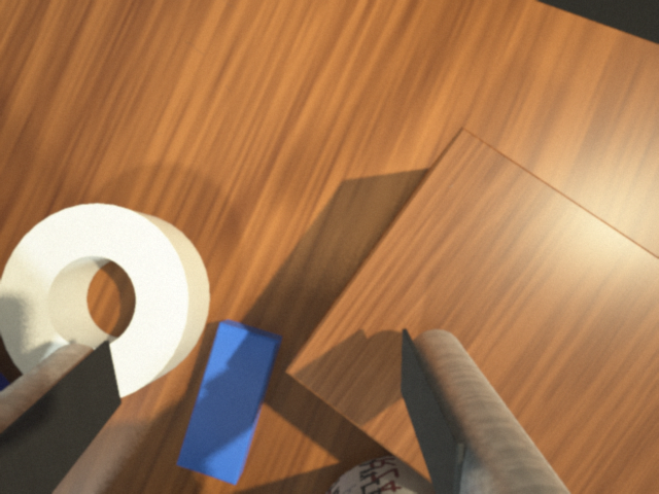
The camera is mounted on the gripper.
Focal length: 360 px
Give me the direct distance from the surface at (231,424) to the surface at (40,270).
0.086 m
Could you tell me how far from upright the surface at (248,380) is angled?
90°
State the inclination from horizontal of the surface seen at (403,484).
90°
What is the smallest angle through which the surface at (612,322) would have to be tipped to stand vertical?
90°
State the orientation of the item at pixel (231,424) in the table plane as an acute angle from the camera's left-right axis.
74°
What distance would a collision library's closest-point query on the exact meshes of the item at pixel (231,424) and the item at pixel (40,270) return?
0.008 m
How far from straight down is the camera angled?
5°
